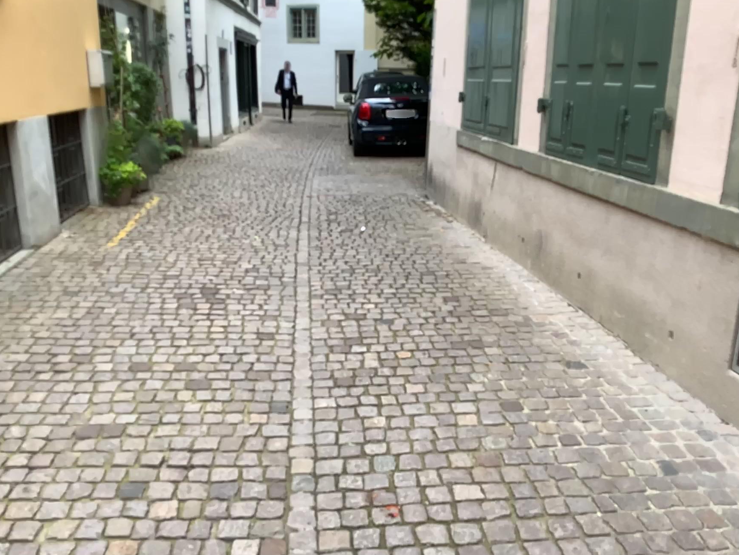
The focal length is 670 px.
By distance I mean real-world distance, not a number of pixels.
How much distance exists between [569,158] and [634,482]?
239cm

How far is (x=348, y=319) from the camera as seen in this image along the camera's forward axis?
161 inches

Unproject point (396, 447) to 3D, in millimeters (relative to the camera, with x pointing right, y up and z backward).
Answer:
(108, -680, -2694)

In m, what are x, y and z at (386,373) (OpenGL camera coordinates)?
(0.09, -0.48, -3.34)

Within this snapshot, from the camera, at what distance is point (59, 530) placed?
2152 millimetres

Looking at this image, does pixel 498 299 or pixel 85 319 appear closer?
pixel 85 319

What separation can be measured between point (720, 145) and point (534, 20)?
8.22ft

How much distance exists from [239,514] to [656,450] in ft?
5.27

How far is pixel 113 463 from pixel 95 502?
24 cm

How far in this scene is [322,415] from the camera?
9.72 ft

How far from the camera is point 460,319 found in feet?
13.4

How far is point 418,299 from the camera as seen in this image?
445 centimetres

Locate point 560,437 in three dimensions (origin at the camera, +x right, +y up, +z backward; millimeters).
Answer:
(774, -651, -2748)

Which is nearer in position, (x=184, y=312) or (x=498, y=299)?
(x=184, y=312)

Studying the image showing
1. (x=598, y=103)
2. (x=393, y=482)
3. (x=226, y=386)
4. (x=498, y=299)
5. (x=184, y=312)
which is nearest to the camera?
(x=393, y=482)

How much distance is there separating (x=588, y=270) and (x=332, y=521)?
2.45 meters

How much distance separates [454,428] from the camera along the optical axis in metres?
2.83

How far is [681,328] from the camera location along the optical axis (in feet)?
10.3

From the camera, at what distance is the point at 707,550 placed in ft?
6.82

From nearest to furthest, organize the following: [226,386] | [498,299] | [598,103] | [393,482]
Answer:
1. [393,482]
2. [226,386]
3. [598,103]
4. [498,299]

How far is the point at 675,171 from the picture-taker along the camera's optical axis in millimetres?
3162

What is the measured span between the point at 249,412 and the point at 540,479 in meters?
1.27

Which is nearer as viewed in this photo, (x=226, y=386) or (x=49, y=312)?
(x=226, y=386)
